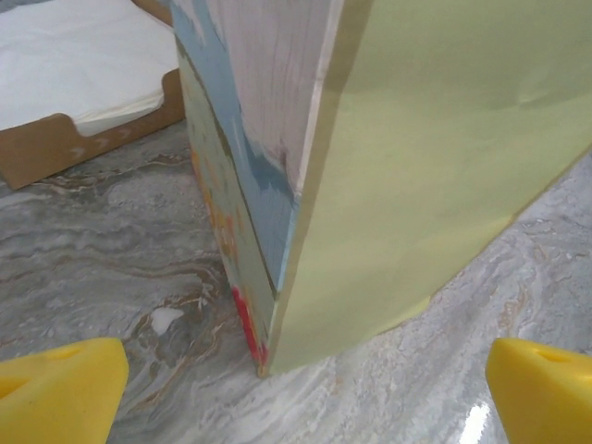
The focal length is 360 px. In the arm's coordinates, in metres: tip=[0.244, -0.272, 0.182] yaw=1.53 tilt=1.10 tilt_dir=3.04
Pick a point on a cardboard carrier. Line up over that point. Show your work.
Cardboard carrier: at (38, 148)
Spot straight below the gripper: (273, 437)
Gap right in the picture ≈ -0.197 m
Gap up in the picture ≈ 0.186 m
Picture right, in the arm's axes = (cos(yaw), sin(yaw)) = (cos(1.53), sin(1.53)) = (0.041, 0.999)
Picture up, in the arm's axes = (-sin(yaw), cos(yaw)) = (-0.999, 0.041)
Move = gap right × picture right + gap up × picture up = -0.197 × (0.041, 0.999) + 0.186 × (-0.999, 0.041) = (-0.194, -0.189) m
New position = tip + move = (0.244, -0.272) + (-0.194, -0.189) = (0.050, -0.461) m
Length of the move = √((-0.194)² + (-0.189)²) = 0.271 m
Lined up before the move (within 0.02 m)? 0.271 ≥ 0.02, so no
